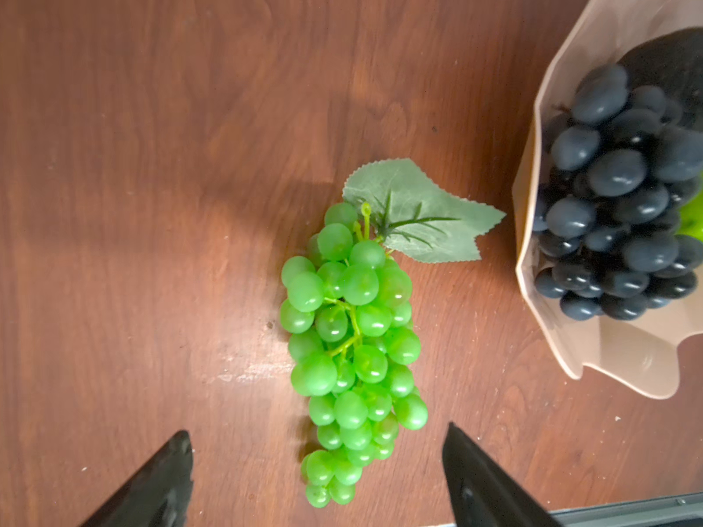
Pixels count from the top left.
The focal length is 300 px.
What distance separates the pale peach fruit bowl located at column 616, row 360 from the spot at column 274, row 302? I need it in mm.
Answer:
I'd say 227 millimetres.
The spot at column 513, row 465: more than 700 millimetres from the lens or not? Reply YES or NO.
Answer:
NO.
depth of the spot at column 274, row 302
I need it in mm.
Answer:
176 millimetres, roughly.
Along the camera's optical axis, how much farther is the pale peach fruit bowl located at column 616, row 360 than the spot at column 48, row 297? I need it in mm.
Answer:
Roughly 79 millimetres.
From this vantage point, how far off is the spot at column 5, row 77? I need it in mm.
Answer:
Estimated at 114 millimetres.
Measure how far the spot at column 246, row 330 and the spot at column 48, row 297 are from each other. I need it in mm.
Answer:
About 101 millimetres, straight-line.
